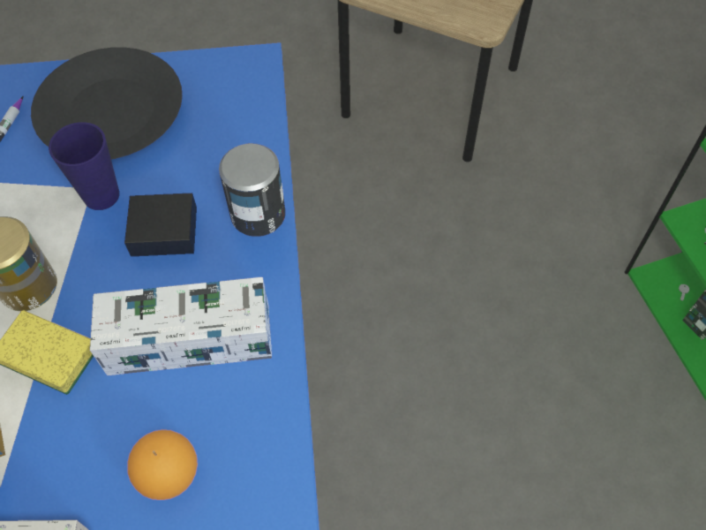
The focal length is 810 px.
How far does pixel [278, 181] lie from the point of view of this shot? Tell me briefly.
The camera sees pixel [278, 181] at a depth of 39.6 inches.
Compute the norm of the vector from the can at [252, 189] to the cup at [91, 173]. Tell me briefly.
The distance of the can at [252, 189] from the cup at [91, 173] is about 8.4 inches.
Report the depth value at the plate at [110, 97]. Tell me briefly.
The depth of the plate at [110, 97] is 47.0 inches.
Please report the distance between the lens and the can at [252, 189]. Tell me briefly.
In this image, the depth of the can at [252, 189] is roughly 38.5 inches.
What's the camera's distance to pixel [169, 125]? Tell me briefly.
Pixel [169, 125] appears at a camera distance of 44.9 inches.
